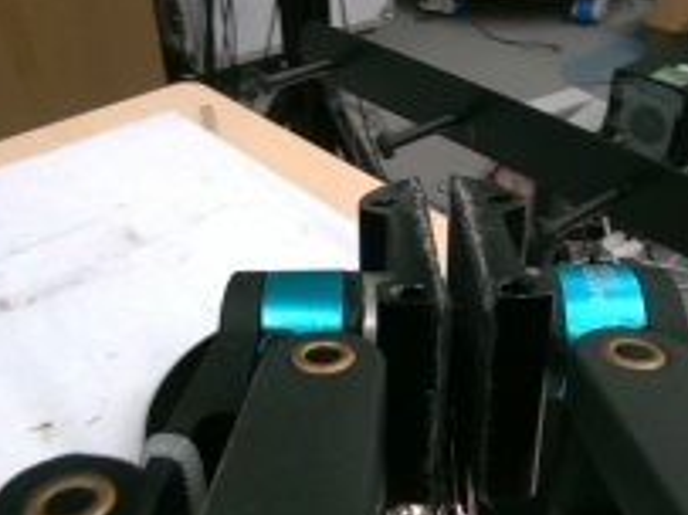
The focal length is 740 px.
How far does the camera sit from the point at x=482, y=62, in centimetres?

That's 246.2 cm.

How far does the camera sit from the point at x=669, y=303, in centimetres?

That's 8.9 cm.

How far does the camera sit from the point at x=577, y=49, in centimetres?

That's 255.7 cm.

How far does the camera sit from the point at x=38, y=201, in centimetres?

That's 58.0 cm.

